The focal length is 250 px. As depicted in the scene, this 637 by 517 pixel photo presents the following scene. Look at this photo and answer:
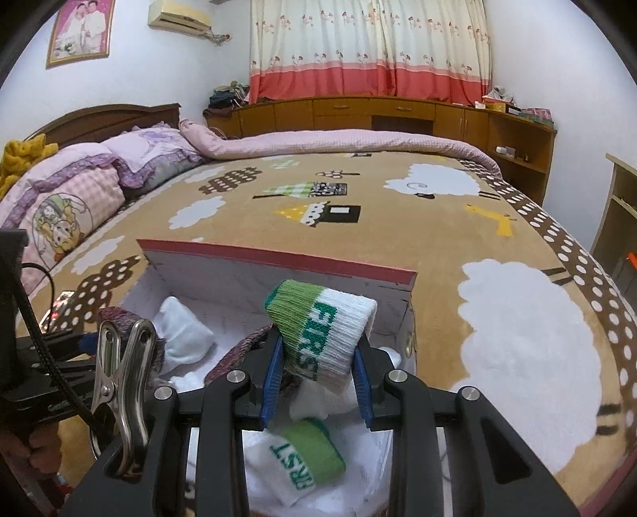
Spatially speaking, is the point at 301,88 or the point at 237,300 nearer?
the point at 237,300

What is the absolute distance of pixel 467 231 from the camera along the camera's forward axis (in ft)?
1.23

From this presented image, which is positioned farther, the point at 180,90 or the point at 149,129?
the point at 180,90

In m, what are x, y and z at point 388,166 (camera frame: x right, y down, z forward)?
(0.230, -0.335, 0.738)

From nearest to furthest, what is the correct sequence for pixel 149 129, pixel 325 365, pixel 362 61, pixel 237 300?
pixel 325 365 → pixel 237 300 → pixel 149 129 → pixel 362 61

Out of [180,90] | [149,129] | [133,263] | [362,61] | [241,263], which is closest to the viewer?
[241,263]

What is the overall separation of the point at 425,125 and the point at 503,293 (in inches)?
88.15

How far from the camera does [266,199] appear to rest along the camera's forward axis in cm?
56.8

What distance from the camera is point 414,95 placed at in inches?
73.59

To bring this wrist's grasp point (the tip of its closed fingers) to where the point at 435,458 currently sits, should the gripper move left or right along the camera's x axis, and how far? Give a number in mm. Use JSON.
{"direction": "right", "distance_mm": 28}

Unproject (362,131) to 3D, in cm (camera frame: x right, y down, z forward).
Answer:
(23.5, -74.0, 116.9)

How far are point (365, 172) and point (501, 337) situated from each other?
1.992 feet

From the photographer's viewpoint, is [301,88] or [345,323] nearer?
[345,323]

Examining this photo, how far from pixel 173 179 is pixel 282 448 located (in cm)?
119.4

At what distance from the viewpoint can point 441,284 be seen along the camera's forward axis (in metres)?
0.27

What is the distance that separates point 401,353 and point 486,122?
7.404ft

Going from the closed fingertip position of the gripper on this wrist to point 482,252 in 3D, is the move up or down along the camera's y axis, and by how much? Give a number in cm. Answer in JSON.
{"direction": "up", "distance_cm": 6.0}

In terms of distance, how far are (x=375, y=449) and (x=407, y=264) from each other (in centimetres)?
23.6

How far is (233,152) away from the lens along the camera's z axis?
41.88 inches

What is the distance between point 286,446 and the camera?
0.366 ft

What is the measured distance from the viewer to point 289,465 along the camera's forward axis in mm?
103

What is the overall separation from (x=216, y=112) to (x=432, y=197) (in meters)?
2.48

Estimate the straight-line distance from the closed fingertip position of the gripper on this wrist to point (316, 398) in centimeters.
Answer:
4.9

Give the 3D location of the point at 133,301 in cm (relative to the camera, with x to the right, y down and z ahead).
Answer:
(-20.9, 3.8, 21.6)

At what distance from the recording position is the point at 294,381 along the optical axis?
0.15 m

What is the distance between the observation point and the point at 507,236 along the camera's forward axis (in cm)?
35.1

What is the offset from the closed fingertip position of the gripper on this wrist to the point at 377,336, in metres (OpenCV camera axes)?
(0.051, 0.026, 0.081)
